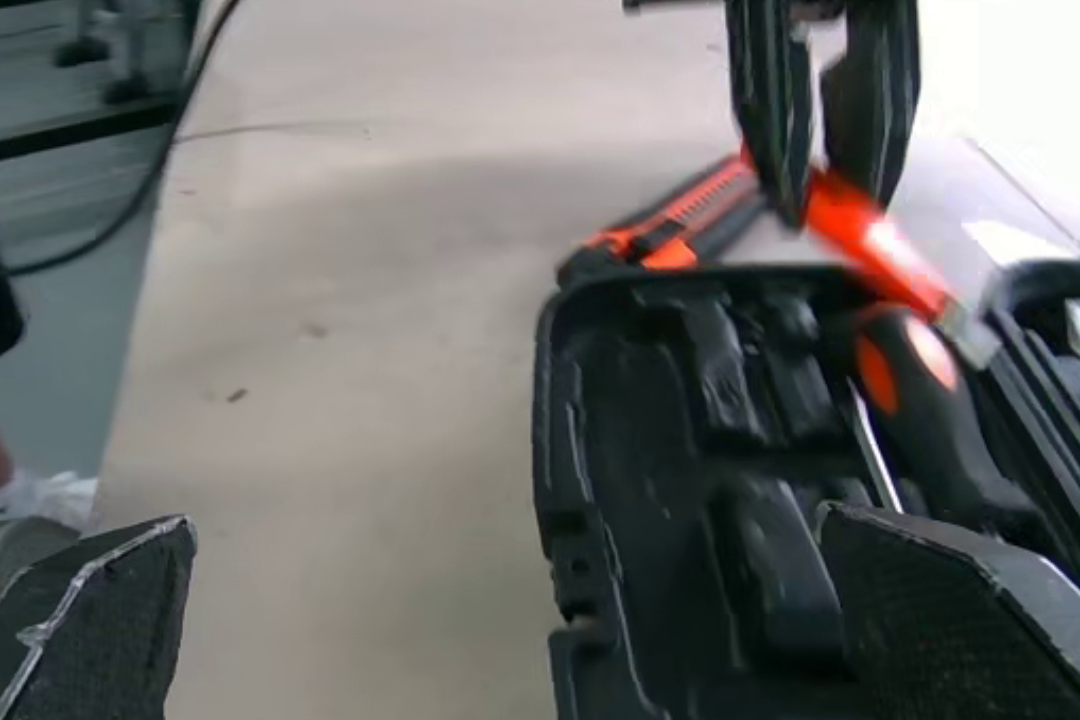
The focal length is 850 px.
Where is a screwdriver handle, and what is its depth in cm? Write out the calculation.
Position in the image: (904, 368)
Edge pixels: (894, 447), (970, 397)
Size in the image = √((970 - 894)² + (447 - 397)²) = 91 px
True size ≈ 2.4 cm
Distance = focal length · true size / size in the image = 850 · 2.4 / 91 = 22.4 cm
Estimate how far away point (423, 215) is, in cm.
35.5
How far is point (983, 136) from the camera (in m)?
0.360
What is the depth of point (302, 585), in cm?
23.8
